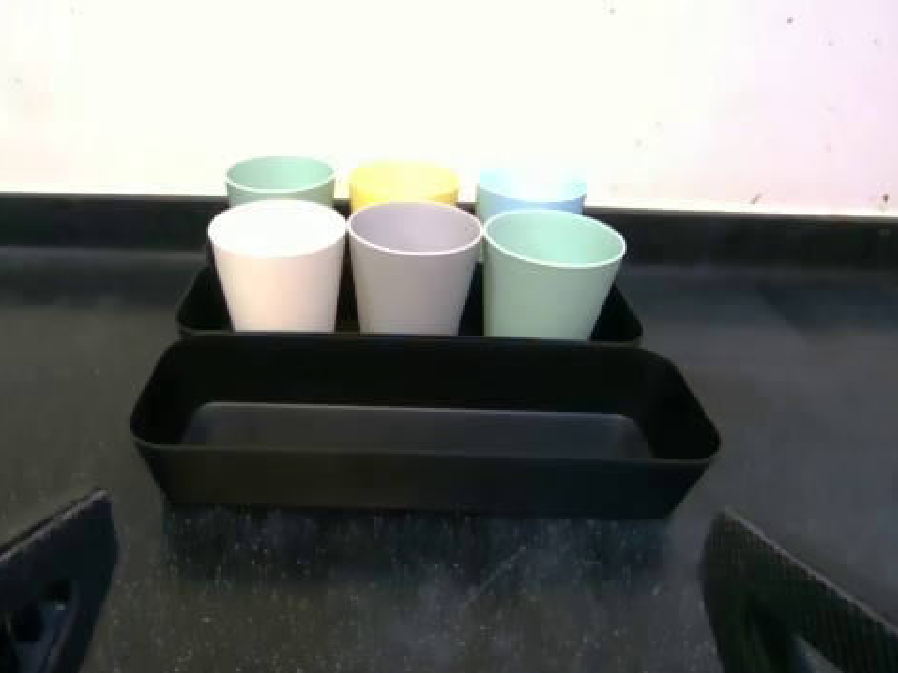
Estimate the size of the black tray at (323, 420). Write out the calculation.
Actual size ≈ 26.7 cm
Edge pixels: (132, 414), (715, 434)
Apparent size = √((715 − 132)² + (434 − 414)²) = 583 px
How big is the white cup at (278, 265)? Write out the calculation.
Actual size ≈ 6.6 cm
Edge pixels: (216, 265), (340, 265)
Apparent size = 340 − 216 = 124 px
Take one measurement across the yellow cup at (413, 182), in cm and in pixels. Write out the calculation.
Actual size ≈ 8.0 cm
Edge pixels: (349, 188), (457, 179)
Apparent size = √((457 − 349)² + (188 − 179)²) = 108 px
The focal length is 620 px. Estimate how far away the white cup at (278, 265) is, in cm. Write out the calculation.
Depth = focal length × actual size ÷ apparent size = 620 × 6.6 ÷ 124 = 33.0 cm
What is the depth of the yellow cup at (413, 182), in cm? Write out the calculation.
Depth = focal length × actual size ÷ apparent size = 620 × 8.0 ÷ 108 = 45.9 cm
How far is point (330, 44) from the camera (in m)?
0.46
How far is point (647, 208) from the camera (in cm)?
50.9
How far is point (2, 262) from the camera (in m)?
0.50
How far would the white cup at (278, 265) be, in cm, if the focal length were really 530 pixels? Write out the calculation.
Depth = focal length × actual size ÷ apparent size = 530 × 6.6 ÷ 124 = 28.2 cm
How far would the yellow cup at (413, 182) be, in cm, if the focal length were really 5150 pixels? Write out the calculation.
Depth = focal length × actual size ÷ apparent size = 5150 × 8.0 ÷ 108 = 381.5 cm
